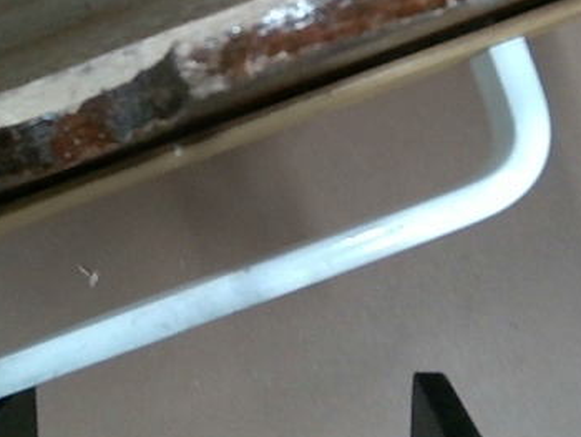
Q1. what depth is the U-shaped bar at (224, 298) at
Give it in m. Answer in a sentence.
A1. The U-shaped bar at (224, 298) sits about 0.129 meters away.

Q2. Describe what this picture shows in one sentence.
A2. A close, tilted view shows a pale, smooth bar with a rounded bend, like a handle, against a brownish surface, with a tan edge and a worn, mottled strip above it and dark gripper tips at the bottom.

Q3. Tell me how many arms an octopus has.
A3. An octopus has eight arms.

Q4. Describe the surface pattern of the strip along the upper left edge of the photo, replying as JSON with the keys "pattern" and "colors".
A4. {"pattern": "mottled and patchy, with shiny spots", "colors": ["reddish brown", "off-white", "dark grey"]}

